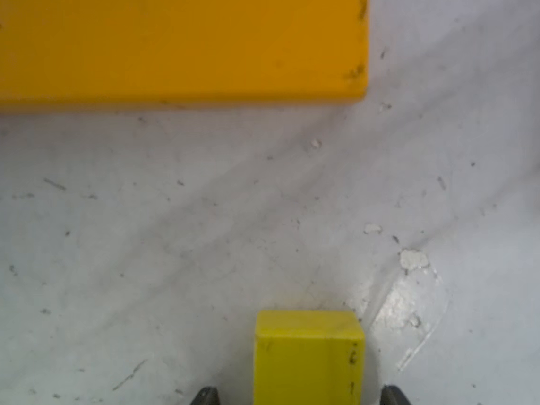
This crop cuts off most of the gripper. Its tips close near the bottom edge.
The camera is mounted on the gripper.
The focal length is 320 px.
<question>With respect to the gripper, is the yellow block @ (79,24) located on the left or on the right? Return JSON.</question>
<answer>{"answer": "left"}</answer>
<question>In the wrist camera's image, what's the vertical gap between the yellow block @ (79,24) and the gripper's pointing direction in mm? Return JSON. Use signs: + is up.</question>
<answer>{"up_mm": 92}</answer>
